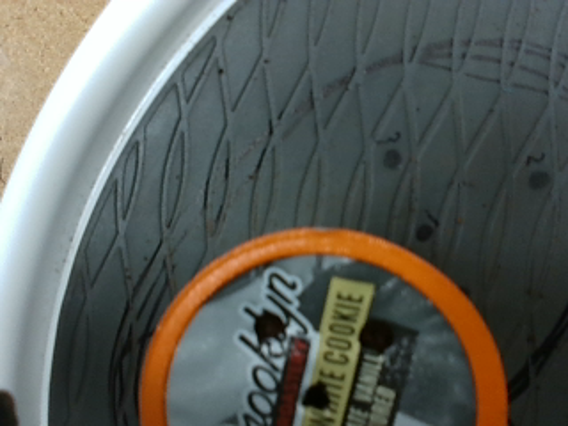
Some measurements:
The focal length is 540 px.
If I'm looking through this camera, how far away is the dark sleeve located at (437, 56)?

not in the image

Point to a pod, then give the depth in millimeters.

(320, 352), 78 mm

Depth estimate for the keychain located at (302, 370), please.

can't see any keychain

